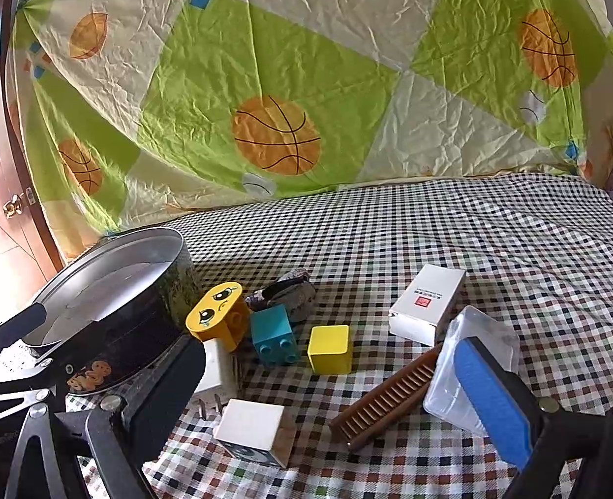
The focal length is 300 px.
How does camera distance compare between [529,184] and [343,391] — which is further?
[529,184]

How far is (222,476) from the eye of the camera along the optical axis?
0.487ft

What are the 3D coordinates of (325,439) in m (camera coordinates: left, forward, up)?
(-0.010, 0.163, -0.119)

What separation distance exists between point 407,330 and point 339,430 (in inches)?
3.79

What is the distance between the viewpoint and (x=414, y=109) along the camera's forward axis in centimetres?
44.9

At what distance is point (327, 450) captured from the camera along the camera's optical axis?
0.510 feet

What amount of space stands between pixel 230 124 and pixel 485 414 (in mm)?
548

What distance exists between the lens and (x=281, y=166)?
1.768 ft

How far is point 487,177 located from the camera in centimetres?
47.6

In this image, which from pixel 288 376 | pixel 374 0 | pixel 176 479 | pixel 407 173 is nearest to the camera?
pixel 176 479

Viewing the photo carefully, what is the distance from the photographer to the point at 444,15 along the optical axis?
1.154 ft

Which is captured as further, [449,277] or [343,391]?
[449,277]

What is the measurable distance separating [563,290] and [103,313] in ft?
1.792

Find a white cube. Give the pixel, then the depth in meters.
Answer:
(252, 431), 0.148 meters

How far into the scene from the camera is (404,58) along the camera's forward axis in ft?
1.334

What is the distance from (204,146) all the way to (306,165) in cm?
20.0

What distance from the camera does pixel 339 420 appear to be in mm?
161

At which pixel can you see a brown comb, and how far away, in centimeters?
[388,396], 17.1 centimeters

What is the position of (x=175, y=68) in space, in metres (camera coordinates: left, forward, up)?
(0.249, 0.450, 0.333)

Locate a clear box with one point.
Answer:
[448, 382]
